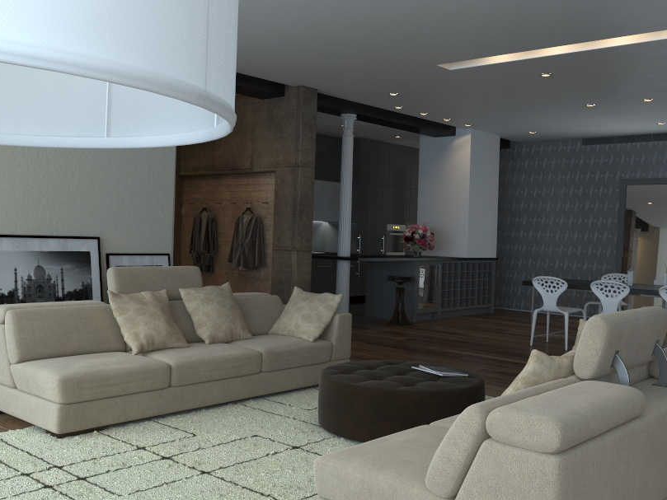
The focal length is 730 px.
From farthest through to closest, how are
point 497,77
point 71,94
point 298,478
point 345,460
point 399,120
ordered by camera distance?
point 399,120 → point 497,77 → point 298,478 → point 345,460 → point 71,94

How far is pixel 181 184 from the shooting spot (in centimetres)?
1031

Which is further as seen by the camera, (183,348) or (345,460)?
(183,348)

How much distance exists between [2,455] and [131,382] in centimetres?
85

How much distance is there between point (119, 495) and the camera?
11.0 feet

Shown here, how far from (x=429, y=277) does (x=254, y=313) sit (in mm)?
5320

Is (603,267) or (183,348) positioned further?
(603,267)

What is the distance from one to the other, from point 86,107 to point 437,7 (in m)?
4.79

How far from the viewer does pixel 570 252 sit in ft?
40.5

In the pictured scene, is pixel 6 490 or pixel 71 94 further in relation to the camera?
pixel 6 490

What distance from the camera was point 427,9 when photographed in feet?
18.3

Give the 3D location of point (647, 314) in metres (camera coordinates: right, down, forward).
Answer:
(1.39, 0.28, 3.23)

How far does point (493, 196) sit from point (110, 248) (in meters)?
7.17

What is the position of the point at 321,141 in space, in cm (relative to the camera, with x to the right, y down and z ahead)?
(-22, -193, 1287)

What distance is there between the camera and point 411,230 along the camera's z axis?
36.4 feet

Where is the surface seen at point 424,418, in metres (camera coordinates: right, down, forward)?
(0.52, 0.96, 4.20)

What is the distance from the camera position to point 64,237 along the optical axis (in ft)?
21.2

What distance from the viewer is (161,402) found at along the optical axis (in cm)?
468

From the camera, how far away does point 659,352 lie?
335 centimetres

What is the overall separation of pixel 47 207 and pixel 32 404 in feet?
8.13

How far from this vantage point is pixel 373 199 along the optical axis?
43.8 feet

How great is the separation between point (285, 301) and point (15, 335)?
14.7ft

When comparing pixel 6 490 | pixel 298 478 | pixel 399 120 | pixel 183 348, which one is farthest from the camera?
pixel 399 120
